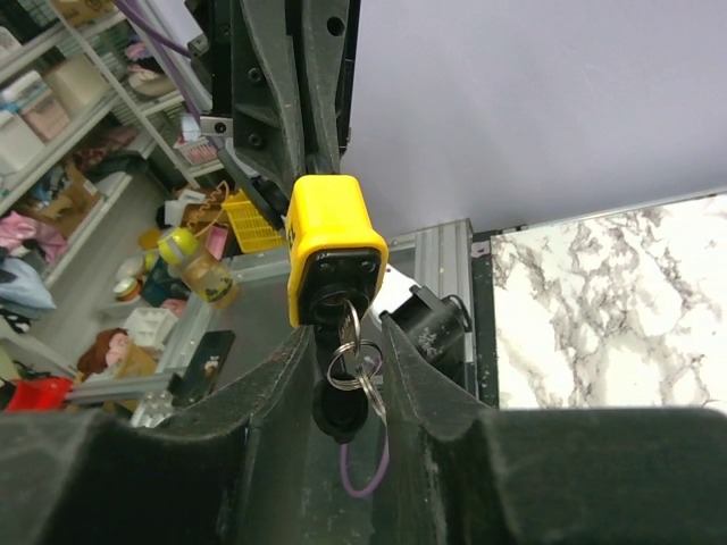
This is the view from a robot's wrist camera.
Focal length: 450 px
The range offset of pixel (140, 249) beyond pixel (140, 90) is 0.42 m.
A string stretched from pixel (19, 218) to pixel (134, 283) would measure 0.64 m.
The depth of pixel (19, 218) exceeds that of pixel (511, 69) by 1.12 m.
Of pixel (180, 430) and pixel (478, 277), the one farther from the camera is pixel (478, 277).
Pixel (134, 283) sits 2.26 m from the camera.
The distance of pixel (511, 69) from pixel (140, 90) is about 2.16 m.
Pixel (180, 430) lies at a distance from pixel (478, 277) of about 0.65 m.
